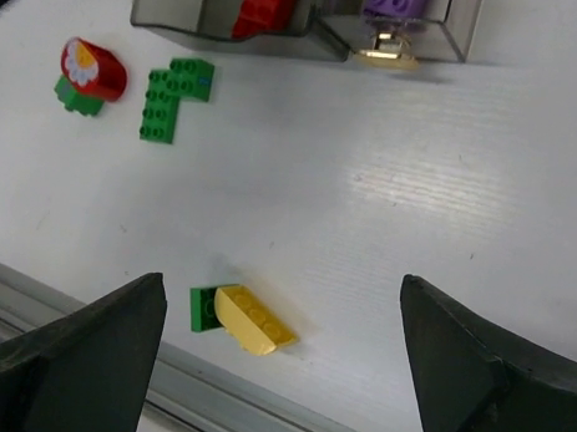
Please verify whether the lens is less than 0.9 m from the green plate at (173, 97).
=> Yes.
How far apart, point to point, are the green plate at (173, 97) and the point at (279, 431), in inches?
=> Approximately 11.3 in.
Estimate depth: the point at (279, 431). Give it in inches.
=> Approximately 14.5 in.
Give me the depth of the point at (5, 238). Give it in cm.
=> About 55.7 cm from the camera.
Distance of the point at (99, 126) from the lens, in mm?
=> Approximately 482 mm.
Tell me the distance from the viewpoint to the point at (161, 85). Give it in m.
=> 0.428 m.
